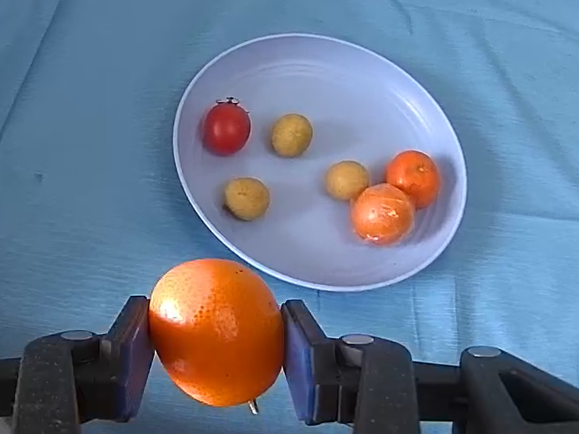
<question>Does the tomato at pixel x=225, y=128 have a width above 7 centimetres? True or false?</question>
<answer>False</answer>
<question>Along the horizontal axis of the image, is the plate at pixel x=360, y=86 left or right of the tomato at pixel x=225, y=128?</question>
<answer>Right</answer>
